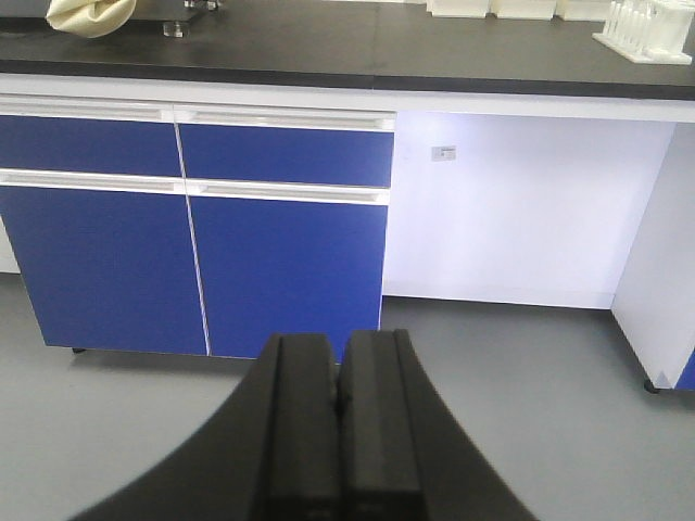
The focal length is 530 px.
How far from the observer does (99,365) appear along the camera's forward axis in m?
1.305

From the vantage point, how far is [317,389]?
0.312ft

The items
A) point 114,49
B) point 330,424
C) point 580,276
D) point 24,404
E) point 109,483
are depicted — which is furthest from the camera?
point 580,276

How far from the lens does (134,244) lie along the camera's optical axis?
1098mm

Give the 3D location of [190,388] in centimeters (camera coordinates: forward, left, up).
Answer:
(125.0, 33.7, -35.2)

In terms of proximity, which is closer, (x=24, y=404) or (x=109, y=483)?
(x=109, y=483)

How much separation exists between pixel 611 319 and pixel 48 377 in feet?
4.681

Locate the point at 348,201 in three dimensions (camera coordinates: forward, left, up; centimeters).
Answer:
(101.1, -2.3, 6.7)

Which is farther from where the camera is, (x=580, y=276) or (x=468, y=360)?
(x=580, y=276)

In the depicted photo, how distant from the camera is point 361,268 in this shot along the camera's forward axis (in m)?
1.088

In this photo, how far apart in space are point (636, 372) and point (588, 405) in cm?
18.2

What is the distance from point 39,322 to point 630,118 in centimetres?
126.2

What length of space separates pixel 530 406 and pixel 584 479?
18.4 cm

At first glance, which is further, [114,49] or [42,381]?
[42,381]

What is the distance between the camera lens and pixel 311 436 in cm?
8.4

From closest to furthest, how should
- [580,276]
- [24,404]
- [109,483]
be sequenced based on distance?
[109,483], [24,404], [580,276]

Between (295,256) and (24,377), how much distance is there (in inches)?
28.88

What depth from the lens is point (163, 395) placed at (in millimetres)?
1229

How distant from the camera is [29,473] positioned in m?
1.055

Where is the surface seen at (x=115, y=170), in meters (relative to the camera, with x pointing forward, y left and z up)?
(1.014, 0.414, 0.124)

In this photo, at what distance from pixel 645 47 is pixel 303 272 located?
75.5 centimetres

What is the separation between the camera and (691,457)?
1.086 m

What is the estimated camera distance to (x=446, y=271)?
1478 mm
